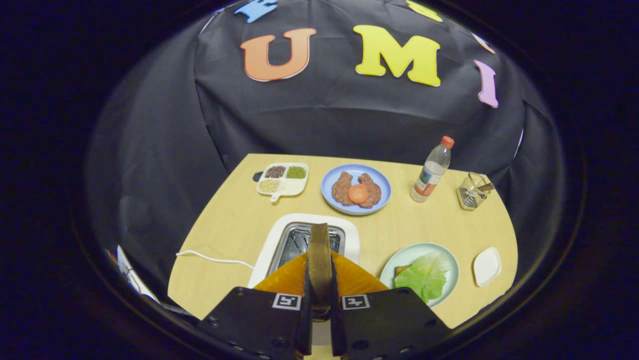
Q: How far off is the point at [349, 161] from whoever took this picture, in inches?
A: 23.4 inches
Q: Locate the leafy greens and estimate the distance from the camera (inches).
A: [424, 275], 9.0 inches
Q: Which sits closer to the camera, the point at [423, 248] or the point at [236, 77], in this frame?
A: The point at [423, 248]
